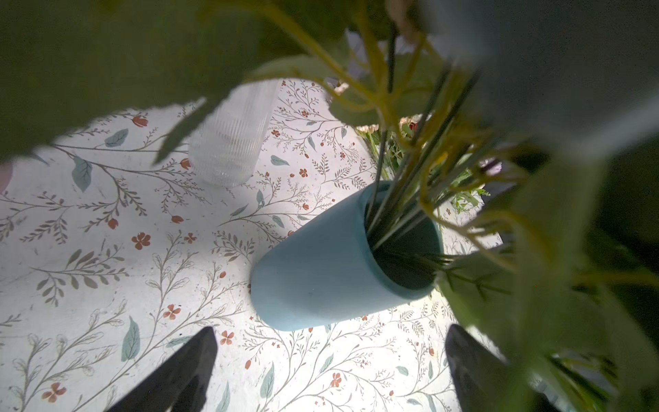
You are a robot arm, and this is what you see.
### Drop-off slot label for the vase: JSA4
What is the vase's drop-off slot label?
The vase's drop-off slot label is JSA4.

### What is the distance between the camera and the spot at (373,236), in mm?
133 millimeters.

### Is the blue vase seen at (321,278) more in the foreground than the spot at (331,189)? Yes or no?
Yes.

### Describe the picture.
A blue vase holding artificial-looking stems and leaves is on a white floral-patterned surface, with a clear ribbed item nearby and blurry foliage close to the camera.

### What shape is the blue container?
It is a rounded cylinder with an open top.

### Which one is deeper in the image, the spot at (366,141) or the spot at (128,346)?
The spot at (366,141).

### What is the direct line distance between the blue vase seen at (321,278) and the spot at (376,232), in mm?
52 millimeters.

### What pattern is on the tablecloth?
Small red flowers and leafy vines

